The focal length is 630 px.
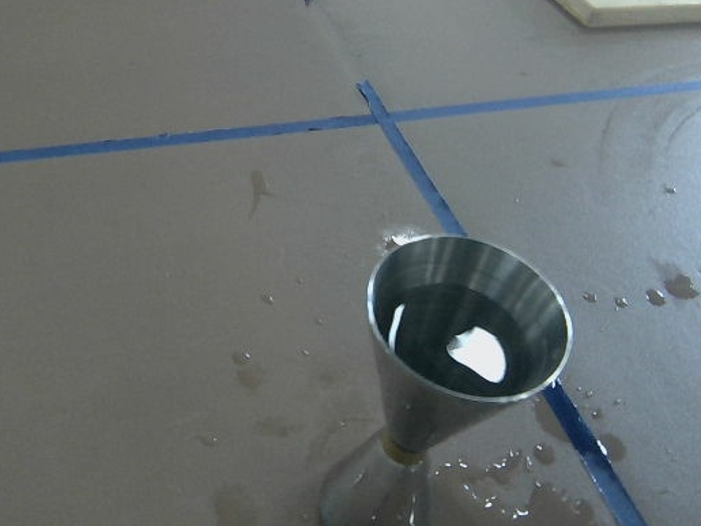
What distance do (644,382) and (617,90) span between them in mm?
250

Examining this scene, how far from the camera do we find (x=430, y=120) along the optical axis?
402mm

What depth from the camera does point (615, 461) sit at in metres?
0.260

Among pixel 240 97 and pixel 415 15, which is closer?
pixel 240 97

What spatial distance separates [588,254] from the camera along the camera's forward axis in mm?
339

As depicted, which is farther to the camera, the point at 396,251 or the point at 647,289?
the point at 647,289

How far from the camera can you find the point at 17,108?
0.356m

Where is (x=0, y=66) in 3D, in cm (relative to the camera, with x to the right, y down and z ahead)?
(-21.8, -12.2, 38.0)

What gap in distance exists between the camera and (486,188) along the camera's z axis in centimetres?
36.4

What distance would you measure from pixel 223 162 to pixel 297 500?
0.628 ft

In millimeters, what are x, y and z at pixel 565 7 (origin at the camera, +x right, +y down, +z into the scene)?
(179, -213, 532)

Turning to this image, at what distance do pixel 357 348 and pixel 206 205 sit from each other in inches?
4.43

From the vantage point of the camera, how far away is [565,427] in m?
0.267

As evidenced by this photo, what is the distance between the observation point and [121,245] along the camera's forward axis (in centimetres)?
29.8

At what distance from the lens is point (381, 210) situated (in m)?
0.340

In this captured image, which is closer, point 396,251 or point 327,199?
point 396,251

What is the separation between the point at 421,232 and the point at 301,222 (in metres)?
0.063

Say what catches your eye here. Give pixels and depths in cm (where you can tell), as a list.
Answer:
- wine (468, 345)
- jigger (453, 397): 13.8 cm
